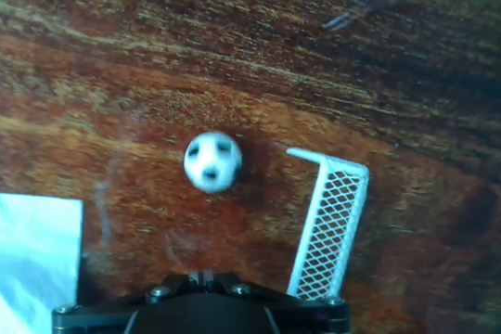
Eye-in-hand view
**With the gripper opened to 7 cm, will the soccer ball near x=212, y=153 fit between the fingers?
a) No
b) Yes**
b

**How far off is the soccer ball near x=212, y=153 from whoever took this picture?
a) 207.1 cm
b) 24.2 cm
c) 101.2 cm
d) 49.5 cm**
b

